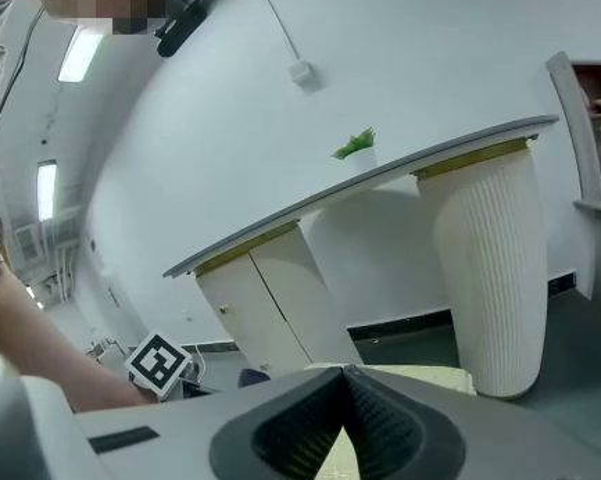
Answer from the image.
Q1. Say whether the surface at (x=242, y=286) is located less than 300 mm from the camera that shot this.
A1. Nope

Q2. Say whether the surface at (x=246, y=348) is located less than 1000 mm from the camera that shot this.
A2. Yep

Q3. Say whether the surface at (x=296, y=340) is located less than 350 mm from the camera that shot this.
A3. Nope

